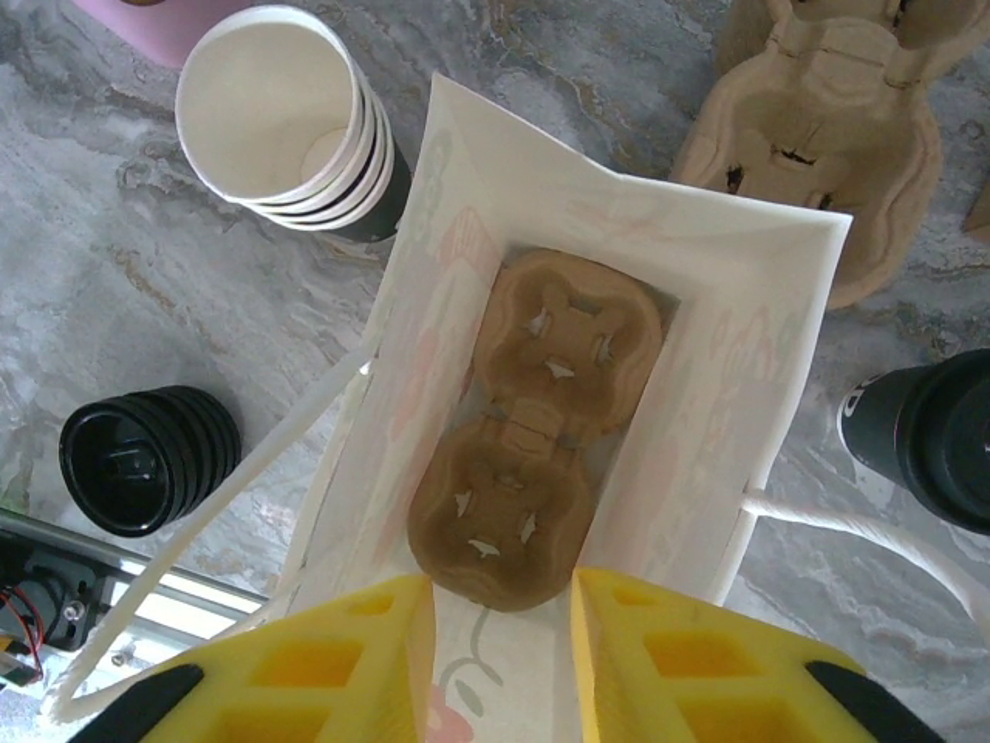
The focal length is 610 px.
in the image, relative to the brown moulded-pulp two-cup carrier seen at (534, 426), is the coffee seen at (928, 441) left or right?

Right.

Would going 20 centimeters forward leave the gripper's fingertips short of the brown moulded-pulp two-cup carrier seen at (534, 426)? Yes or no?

Yes.

